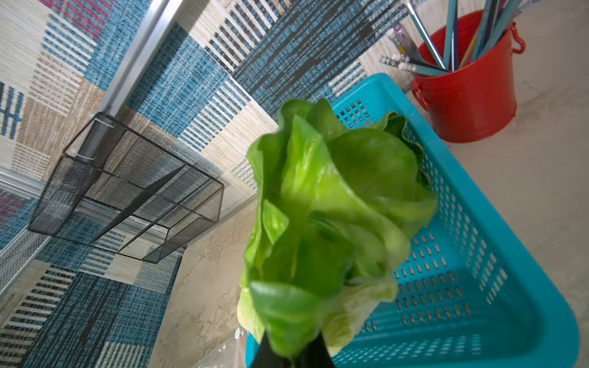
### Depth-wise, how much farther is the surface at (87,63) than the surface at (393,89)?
10.3 cm.

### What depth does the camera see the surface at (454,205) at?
19.0 cm.

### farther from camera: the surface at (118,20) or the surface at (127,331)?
The surface at (127,331).

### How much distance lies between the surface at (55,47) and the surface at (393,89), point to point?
58.1 cm.

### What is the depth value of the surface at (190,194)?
64.1 cm.

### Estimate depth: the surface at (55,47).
36.9 cm.

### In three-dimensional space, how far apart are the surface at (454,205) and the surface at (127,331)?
86.9 cm.

